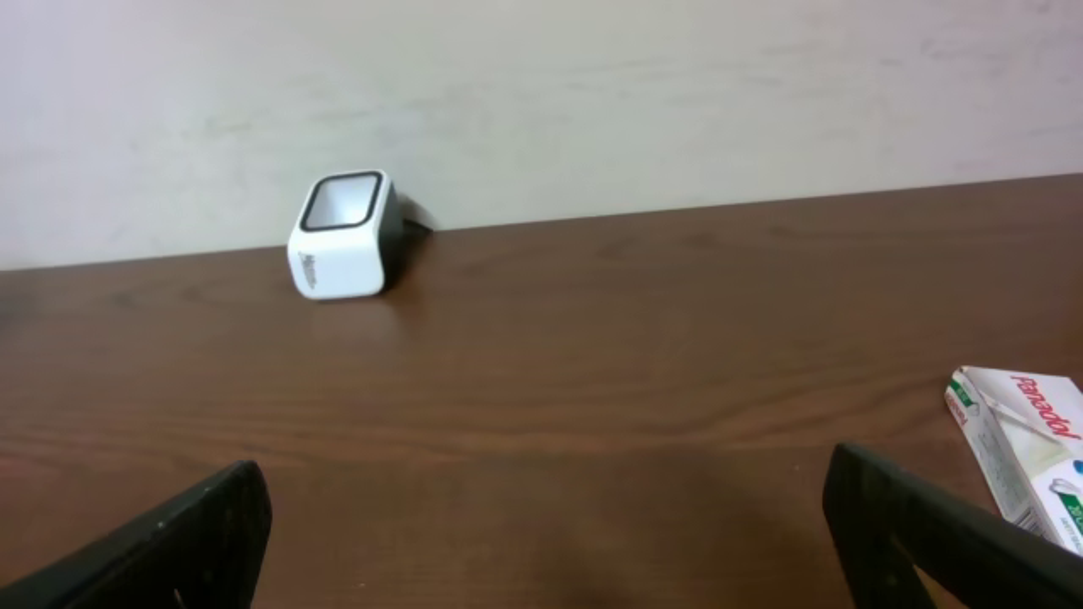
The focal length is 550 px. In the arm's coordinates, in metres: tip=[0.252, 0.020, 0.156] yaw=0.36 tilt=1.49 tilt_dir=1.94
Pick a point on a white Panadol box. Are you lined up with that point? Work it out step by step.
White Panadol box: pixel (1017, 408)
Where the gripper would land if it went straight down: below the picture
Offset right in the picture ~ 0.218 m
Offset up in the picture ~ 0.141 m
Picture right, in the arm's axes = (cos(yaw), sin(yaw)) = (cos(0.36), sin(0.36)) = (0.936, 0.352)
Picture up, in the arm's axes = (-sin(yaw), cos(yaw)) = (-0.352, 0.936)
Move = offset right * picture right + offset up * picture up = 0.218 * (0.936, 0.352) + 0.141 * (-0.352, 0.936) = (0.154, 0.209) m
Goal = tip + move = (0.252, 0.020) + (0.154, 0.209) = (0.406, 0.229) m
Length of the move = sqrt(0.154**2 + 0.209**2) = 0.260 m
Lined up (within 0.02 m)? 0.260 >= 0.02, so no
